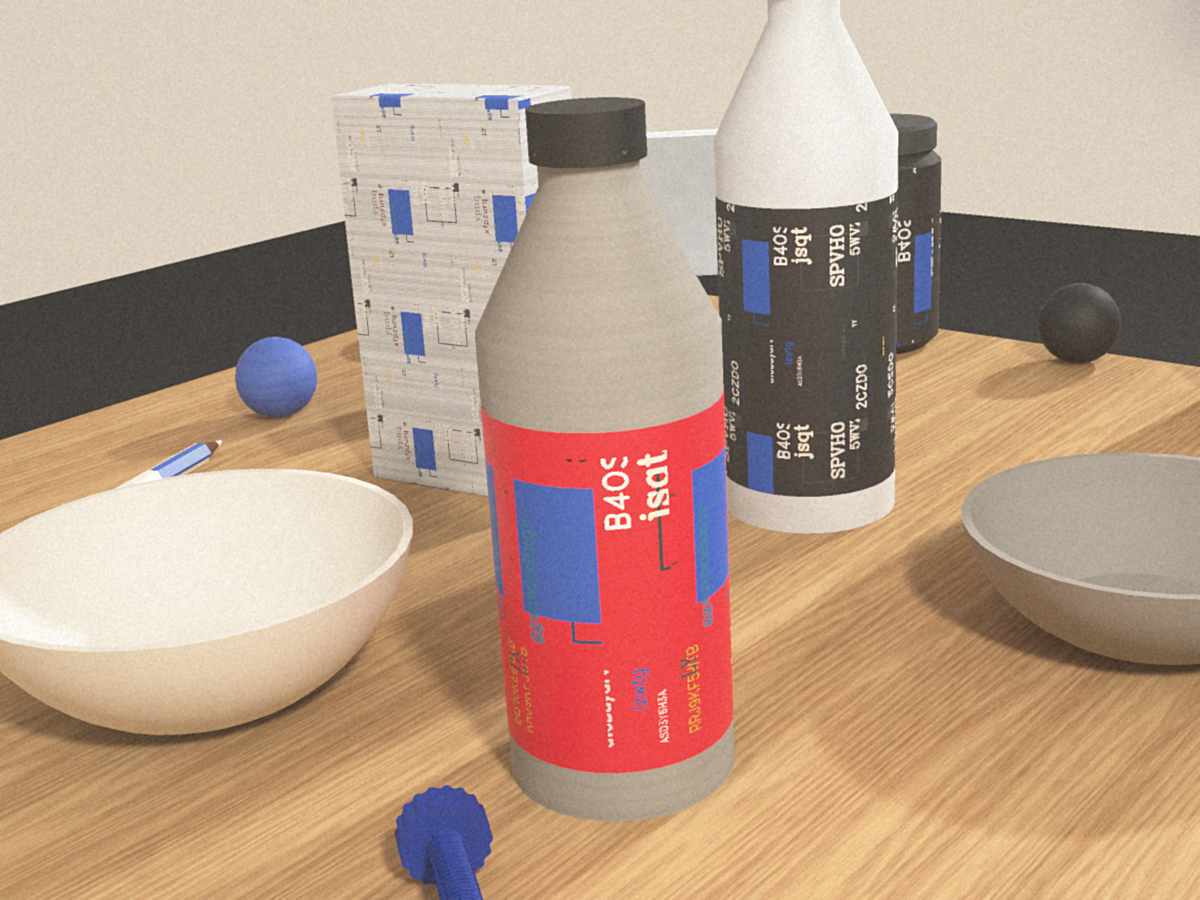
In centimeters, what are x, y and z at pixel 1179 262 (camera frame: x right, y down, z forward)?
(178.1, -57.6, 476.3)

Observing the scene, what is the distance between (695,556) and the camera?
401mm

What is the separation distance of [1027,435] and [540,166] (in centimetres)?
37.1

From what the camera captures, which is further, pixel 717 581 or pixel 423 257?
pixel 423 257

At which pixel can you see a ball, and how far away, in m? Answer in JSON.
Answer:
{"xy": [1079, 323], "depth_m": 0.755}

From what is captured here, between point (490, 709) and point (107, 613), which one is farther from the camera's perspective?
point (107, 613)

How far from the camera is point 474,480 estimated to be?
650mm

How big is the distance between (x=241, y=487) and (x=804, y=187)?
0.23 meters

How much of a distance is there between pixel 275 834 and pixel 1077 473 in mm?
303

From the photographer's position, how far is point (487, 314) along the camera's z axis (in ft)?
1.30

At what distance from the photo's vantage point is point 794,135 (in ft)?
1.79

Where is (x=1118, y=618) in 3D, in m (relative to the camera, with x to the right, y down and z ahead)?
(0.151, 0.049, 0.451)

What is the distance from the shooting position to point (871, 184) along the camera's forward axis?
0.56 metres

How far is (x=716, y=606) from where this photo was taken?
413 mm

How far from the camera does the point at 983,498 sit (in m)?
0.53

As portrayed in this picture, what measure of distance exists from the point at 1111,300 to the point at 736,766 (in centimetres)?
41.9

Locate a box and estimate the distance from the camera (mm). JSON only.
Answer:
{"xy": [430, 259], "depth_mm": 625}

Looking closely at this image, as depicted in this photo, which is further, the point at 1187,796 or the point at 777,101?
the point at 777,101

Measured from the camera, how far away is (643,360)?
37.6 centimetres
